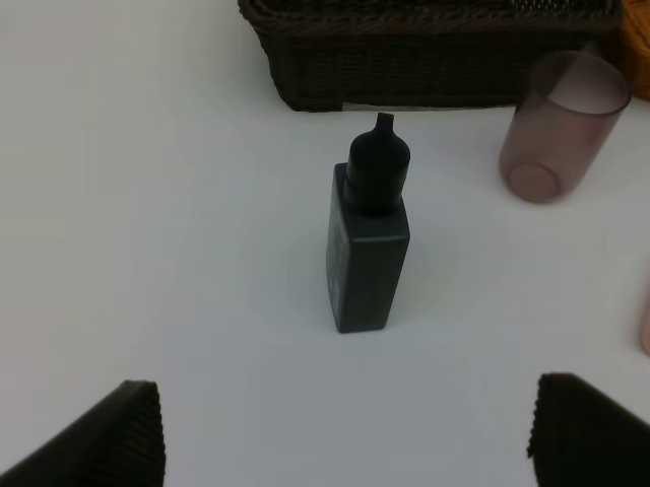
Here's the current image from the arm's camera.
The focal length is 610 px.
Q: If the camera were centred on the mauve cup seen at 561,126 and should pan to centre the upright dark green pump bottle seen at 368,238, which pan direction would be an error, left or right?
A: right
Q: If the picture were mirrored top-to-bottom, would the mauve cup seen at 561,126 then sit nearer the top edge than the upright dark green pump bottle seen at 368,238?
A: no
Q: Would tapping the mauve cup seen at 561,126 from the right move it closer to the middle of the image?
A: yes
